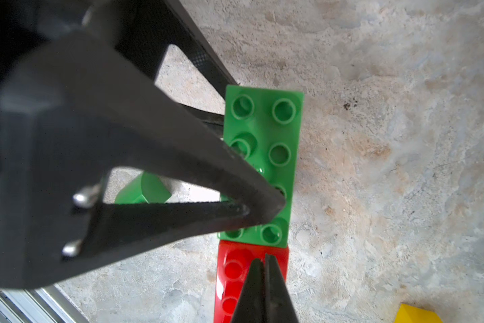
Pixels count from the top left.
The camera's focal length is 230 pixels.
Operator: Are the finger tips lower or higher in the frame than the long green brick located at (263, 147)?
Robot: Lower.
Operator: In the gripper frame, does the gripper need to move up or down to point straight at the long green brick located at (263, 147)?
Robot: Up.
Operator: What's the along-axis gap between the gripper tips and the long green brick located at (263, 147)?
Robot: Approximately 0.8 in.
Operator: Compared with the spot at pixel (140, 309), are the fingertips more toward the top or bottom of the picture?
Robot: Top.
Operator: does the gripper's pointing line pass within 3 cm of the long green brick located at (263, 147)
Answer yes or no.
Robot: no
